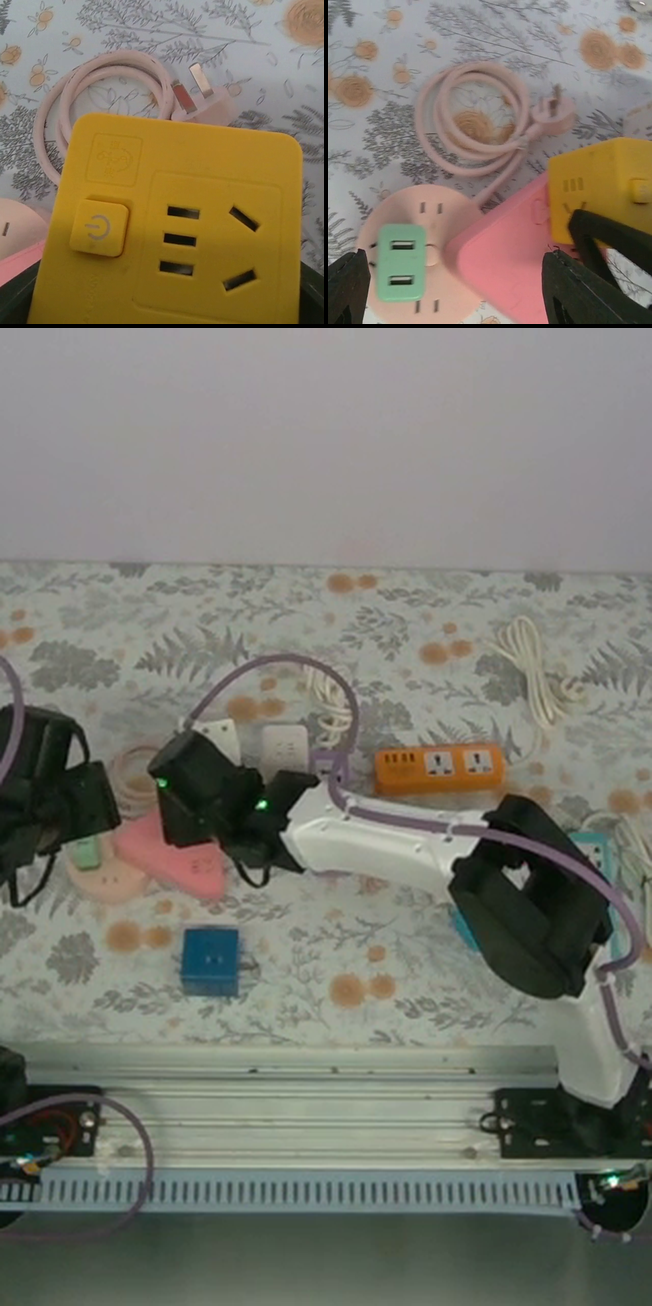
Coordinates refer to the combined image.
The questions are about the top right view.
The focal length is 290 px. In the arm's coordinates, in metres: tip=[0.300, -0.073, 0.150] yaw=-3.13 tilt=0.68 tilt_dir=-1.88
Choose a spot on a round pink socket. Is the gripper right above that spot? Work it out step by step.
Round pink socket: pixel (432, 222)
Spot straight below the gripper: (419, 244)
Error right in the image ≈ 0.011 m
Error up in the image ≈ 0.014 m
Image right, in the arm's axes = (cos(yaw), sin(yaw)) = (cos(-3.13), sin(-3.13)) = (-1.000, -0.012)
Image up, in the arm's axes = (-sin(yaw), cos(yaw)) = (0.012, -1.000)
Move = error right * image right + error up * image up = 0.011 * (-1.000, -0.012) + 0.014 * (0.012, -1.000) = (-0.011, -0.014) m
Target = tip + move = (0.300, -0.073) + (-0.011, -0.014) = (0.289, -0.087) m
Distance to move = sqrt((-0.011)^2 + (-0.014)^2) = 0.018 m
Lined up (within 0.02 m)? 0.018 < 0.02, so yes
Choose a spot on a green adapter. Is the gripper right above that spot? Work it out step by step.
Green adapter: pixel (399, 262)
Spot straight below the gripper: (419, 244)
Error right in the image ≈ -0.011 m
Error up in the image ≈ -0.010 m
Image right, in the arm's axes = (cos(yaw), sin(yaw)) = (cos(-3.13), sin(-3.13)) = (-1.000, -0.012)
Image up, in the arm's axes = (-sin(yaw), cos(yaw)) = (0.012, -1.000)
Move = error right * image right + error up * image up = -0.011 * (-1.000, -0.012) + (-0.010) * (0.012, -1.000) = (0.011, 0.010) m
Target = tip + move = (0.300, -0.073) + (0.011, 0.010) = (0.311, -0.063) m
Distance to move = sqrt(0.011^2 + 0.010^2) = 0.015 m
Lined up (within 0.02 m)? 0.015 < 0.02, so yes
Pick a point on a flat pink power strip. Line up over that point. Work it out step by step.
Flat pink power strip: pixel (506, 263)
Spot straight below the gripper: (419, 244)
Error right in the image ≈ 0.056 m
Error up in the image ≈ -0.013 m
Image right, in the arm's axes = (cos(yaw), sin(yaw)) = (cos(-3.13), sin(-3.13)) = (-1.000, -0.012)
Image up, in the arm's axes = (-sin(yaw), cos(yaw)) = (0.012, -1.000)
Move = error right * image right + error up * image up = 0.056 * (-1.000, -0.012) + (-0.013) * (0.012, -1.000) = (-0.056, 0.012) m
Target = tip + move = (0.300, -0.073) + (-0.056, 0.012) = (0.244, -0.061) m
Distance to move = sqrt((-0.056)^2 + 0.012^2) = 0.057 m
Lined up already (within 0.02 m)? 0.057 >= 0.02, so no
